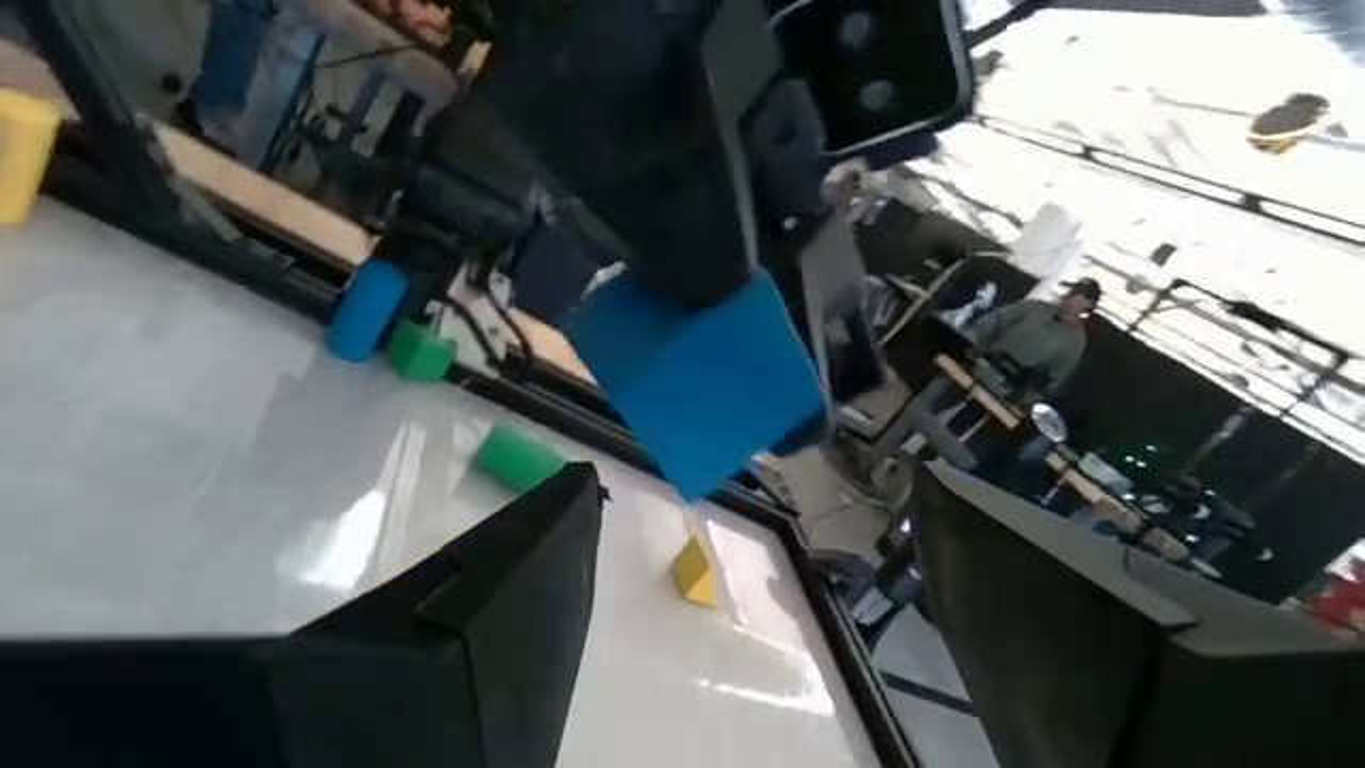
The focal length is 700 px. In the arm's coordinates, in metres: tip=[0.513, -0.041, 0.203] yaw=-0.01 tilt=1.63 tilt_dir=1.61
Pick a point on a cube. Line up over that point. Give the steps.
Cube: pixel (700, 402)
Spot straight below the gripper: below the image
Error right in the image ~ -0.012 m
Error up in the image ~ 0.020 m
Image right, in the arm's axes = (cos(yaw), sin(yaw)) = (cos(-0.01), sin(-0.01)) = (1.000, -0.010)
Image up, in the arm's axes = (-sin(yaw), cos(yaw)) = (0.010, 1.000)
Move = error right * image right + error up * image up = -0.012 * (1.000, -0.010) + 0.020 * (0.010, 1.000) = (-0.012, 0.020) m
New position = tip + move = (0.513, -0.041) + (-0.012, 0.020) = (0.501, -0.021) m
Distance to move = sqrt((-0.012)**2 + 0.020**2) = 0.023 m
Lined up before the move (within 0.02 m)? 0.023 >= 0.02, so no
